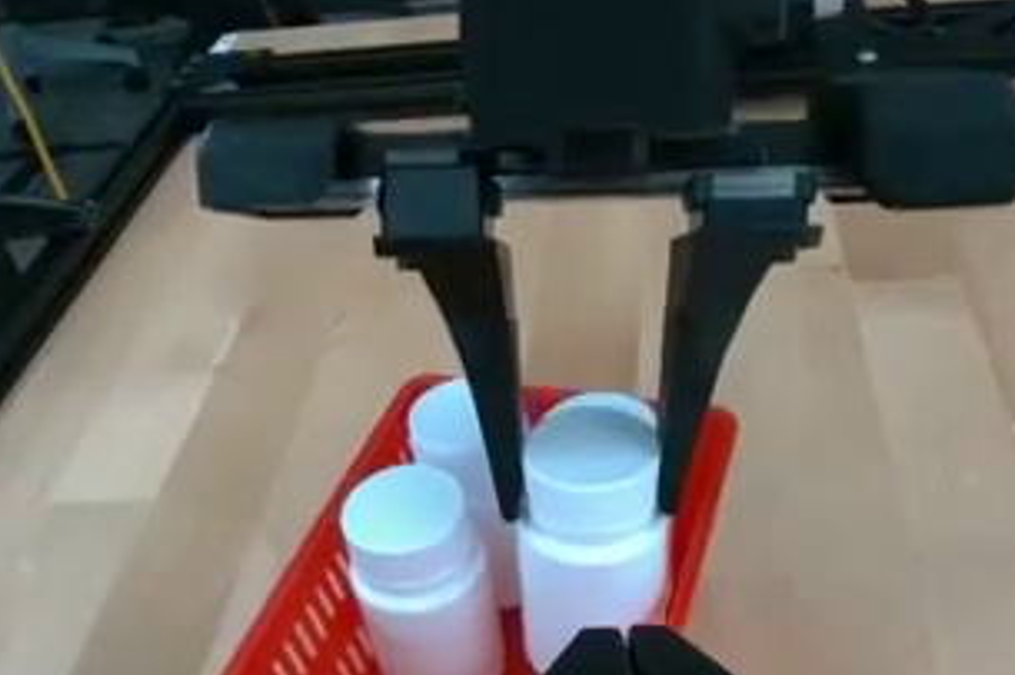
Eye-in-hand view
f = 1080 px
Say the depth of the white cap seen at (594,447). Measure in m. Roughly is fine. approximately 0.29 meters
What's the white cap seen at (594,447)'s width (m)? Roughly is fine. approximately 0.03 meters
